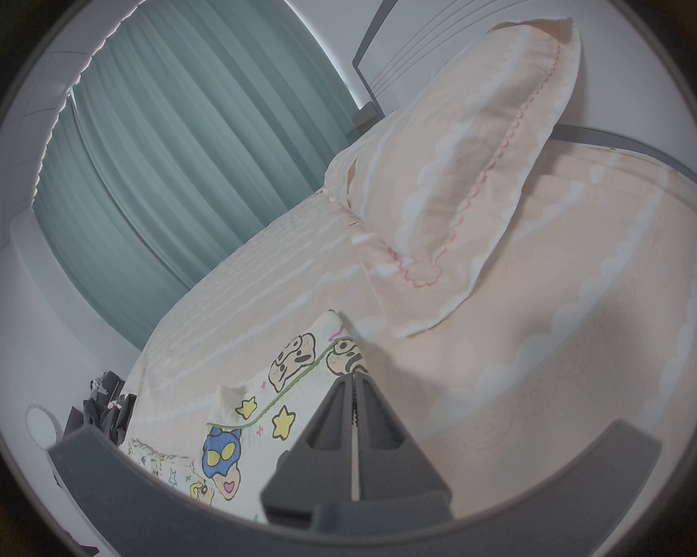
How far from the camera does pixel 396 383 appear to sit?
3.94 inches

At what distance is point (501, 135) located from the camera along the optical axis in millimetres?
113

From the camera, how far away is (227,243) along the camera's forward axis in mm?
1184

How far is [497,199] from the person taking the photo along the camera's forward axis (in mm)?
120

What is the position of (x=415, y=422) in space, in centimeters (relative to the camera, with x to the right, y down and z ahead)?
(3.4, 7.3, 8.0)

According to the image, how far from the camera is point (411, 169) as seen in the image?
141 mm

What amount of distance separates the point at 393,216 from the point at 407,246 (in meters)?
0.031

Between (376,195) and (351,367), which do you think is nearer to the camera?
(351,367)

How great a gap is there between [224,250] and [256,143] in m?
0.748

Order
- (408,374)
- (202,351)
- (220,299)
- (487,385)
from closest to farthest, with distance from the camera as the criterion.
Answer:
(487,385) < (408,374) < (202,351) < (220,299)

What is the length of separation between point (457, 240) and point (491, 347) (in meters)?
0.078

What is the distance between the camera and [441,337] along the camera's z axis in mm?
106

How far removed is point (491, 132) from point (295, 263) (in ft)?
0.989

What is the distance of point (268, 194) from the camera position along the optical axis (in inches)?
43.33

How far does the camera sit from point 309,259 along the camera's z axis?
281 mm

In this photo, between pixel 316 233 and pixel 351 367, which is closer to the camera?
pixel 351 367

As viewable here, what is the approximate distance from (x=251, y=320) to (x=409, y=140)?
28.2 centimetres

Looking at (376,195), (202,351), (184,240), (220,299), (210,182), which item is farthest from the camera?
(184,240)

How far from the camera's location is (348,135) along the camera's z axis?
1.033 meters

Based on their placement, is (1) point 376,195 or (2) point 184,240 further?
(2) point 184,240

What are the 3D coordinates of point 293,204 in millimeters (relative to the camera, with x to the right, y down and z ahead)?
(-362, -481, 1174)

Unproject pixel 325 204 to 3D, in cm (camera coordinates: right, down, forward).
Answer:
(-6.2, -19.7, 48.8)

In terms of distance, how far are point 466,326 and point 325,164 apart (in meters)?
1.291
